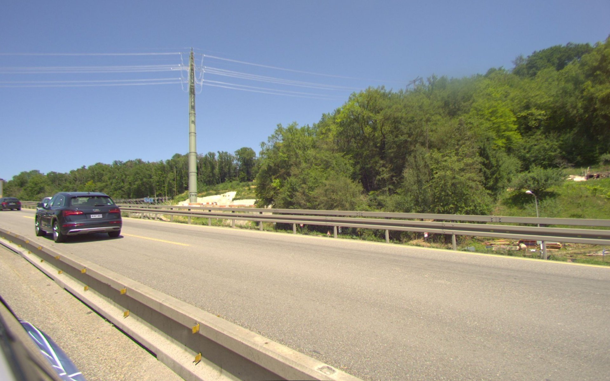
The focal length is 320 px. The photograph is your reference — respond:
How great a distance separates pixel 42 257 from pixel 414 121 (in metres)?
54.1

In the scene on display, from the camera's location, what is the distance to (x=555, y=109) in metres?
56.8

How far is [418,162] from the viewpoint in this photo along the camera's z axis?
44.9 metres

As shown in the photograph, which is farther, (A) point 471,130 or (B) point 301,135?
(B) point 301,135

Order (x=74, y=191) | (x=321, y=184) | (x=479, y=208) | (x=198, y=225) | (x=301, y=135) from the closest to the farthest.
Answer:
(x=74, y=191) → (x=198, y=225) → (x=479, y=208) → (x=321, y=184) → (x=301, y=135)

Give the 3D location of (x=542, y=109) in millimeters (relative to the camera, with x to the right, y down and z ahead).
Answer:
(42568, -13784, 55783)

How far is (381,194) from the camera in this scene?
5628 centimetres

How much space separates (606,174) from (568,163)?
6.21m

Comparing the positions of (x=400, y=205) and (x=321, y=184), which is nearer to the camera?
(x=400, y=205)

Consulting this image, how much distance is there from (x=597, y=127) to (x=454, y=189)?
1297 inches

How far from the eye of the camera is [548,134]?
52893 mm

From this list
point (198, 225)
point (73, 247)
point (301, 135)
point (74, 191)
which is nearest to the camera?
point (73, 247)

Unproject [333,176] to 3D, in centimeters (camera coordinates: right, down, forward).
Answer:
(536, -210, 5171)

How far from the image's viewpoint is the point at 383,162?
55356 mm

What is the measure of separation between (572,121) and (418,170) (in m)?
31.8

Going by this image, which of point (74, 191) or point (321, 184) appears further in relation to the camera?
point (321, 184)

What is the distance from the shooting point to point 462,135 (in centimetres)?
4378

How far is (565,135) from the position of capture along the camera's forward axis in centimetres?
5091

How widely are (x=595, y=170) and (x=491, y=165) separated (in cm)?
1598

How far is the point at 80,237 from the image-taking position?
361 inches

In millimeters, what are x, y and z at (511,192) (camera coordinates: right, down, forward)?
(31862, 402, 47704)

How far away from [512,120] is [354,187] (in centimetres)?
3195

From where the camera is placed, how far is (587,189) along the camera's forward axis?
139ft
